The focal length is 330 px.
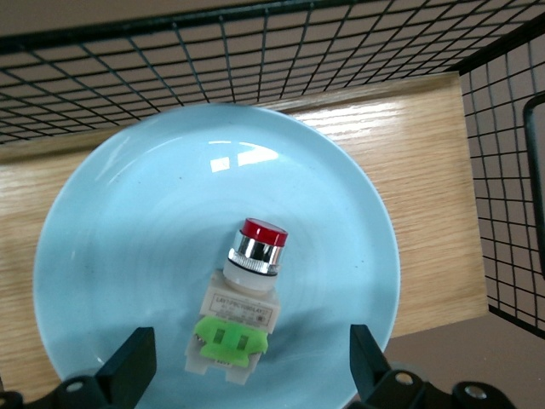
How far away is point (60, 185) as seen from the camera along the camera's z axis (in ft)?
0.572

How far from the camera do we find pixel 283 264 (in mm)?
188

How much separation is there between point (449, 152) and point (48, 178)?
22.6 cm

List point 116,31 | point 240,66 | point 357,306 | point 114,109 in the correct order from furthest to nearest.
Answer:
point 357,306, point 114,109, point 240,66, point 116,31

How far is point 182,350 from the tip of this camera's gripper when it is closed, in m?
0.051

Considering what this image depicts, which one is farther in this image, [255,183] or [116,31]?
[255,183]

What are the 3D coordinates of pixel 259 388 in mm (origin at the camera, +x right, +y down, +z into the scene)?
(-9, 104, 190)

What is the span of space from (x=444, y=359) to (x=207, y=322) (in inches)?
13.77

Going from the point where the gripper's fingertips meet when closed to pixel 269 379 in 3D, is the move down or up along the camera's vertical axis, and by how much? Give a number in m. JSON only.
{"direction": "down", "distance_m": 0.038}

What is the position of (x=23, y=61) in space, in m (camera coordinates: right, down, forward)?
(-0.096, -0.056, 0.125)

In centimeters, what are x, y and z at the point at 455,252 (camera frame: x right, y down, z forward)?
(11.1, 2.7, 20.2)

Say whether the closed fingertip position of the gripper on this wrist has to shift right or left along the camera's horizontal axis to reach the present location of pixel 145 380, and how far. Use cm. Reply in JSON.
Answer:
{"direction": "left", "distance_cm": 4.5}

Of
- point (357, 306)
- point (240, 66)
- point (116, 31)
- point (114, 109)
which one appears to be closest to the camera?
point (116, 31)

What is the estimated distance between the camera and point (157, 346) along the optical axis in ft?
0.604

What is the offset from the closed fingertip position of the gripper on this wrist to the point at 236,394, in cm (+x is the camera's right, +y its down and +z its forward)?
(-1.2, 4.5, 2.4)

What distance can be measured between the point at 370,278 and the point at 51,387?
18.8 centimetres

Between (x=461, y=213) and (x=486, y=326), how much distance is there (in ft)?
0.888

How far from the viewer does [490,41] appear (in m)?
0.168

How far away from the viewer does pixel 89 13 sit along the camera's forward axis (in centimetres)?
20.5

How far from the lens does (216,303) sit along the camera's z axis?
0.155 metres

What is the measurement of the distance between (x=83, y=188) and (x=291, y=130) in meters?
0.107

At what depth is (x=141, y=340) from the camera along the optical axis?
0.135 metres

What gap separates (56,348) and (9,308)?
42 millimetres

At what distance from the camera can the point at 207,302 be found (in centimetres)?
15.4

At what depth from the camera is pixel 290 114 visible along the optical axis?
0.184m
